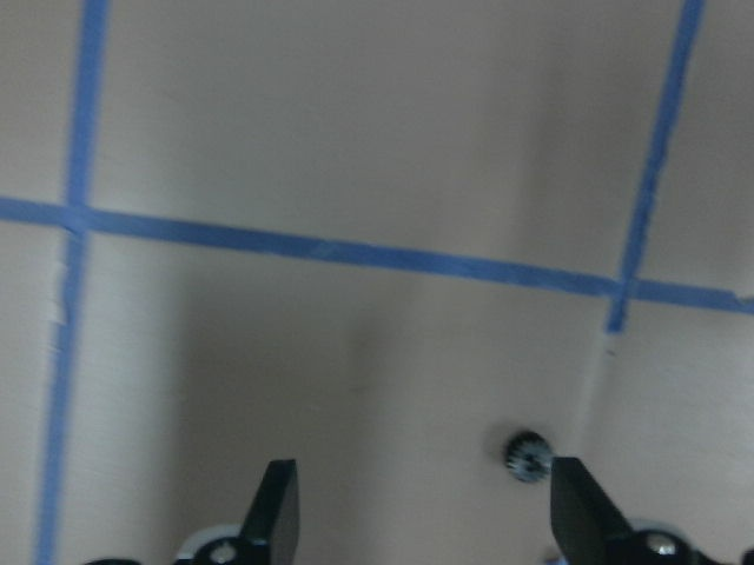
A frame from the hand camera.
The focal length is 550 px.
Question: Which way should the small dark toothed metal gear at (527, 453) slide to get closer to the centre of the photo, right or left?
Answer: left

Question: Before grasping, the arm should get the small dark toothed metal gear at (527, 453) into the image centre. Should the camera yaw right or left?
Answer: right

